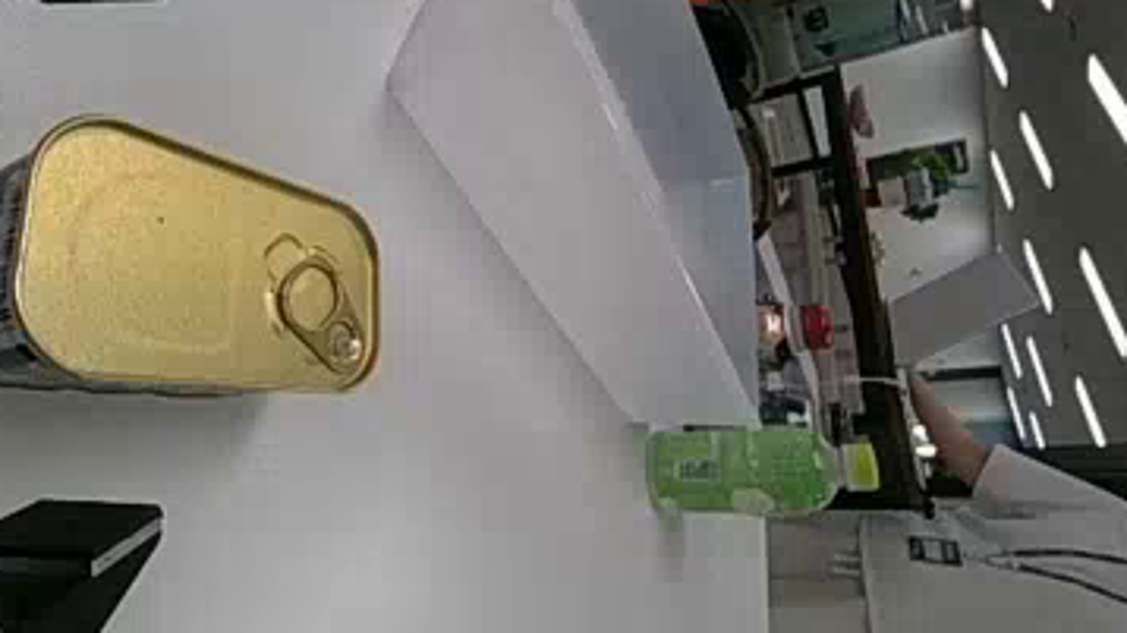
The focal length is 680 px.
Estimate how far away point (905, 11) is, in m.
7.975
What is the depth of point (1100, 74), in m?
5.011
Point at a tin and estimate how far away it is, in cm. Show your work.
Location: (199, 262)
Endpoints: (148, 391), (161, 136)
Apparent size = √((161 - 148)² + (391 - 136)²) = 255 px
Physical size ≈ 5.7 cm
Depth = focal length × physical size / apparent size = 680 × 5.7 / 255 = 15.2 cm
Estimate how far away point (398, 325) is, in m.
0.293
